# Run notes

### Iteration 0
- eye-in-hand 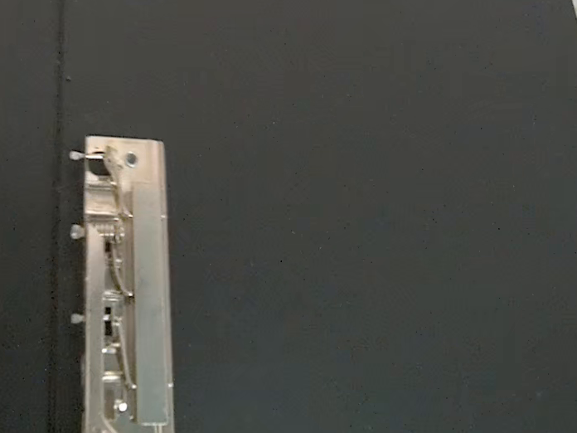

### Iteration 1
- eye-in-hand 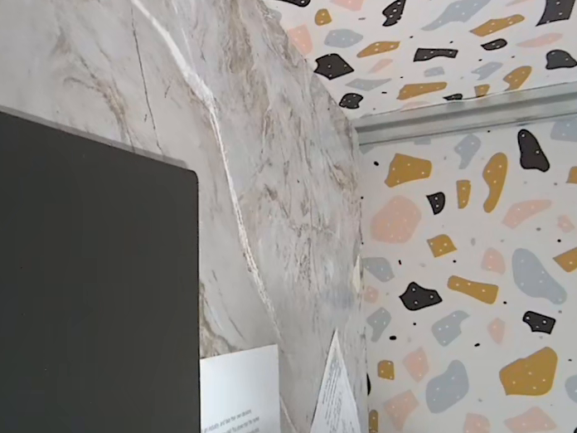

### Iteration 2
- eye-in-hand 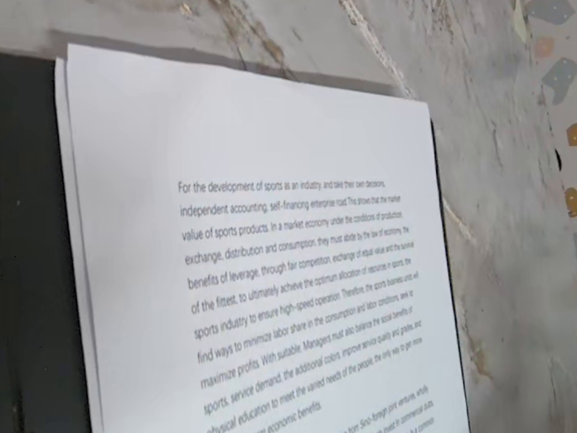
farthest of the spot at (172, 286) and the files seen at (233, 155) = The files seen at (233, 155)
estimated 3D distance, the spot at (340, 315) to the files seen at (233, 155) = 7.8 centimeters
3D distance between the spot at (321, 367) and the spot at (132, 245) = 9.6 centimeters
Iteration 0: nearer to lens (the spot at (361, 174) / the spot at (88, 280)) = The spot at (88, 280)
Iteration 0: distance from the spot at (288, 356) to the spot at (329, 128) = 8.2 centimeters
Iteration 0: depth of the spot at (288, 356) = 18.5 centimeters
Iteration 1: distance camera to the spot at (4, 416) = 16.7 centimeters
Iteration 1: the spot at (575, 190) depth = 74.2 centimeters
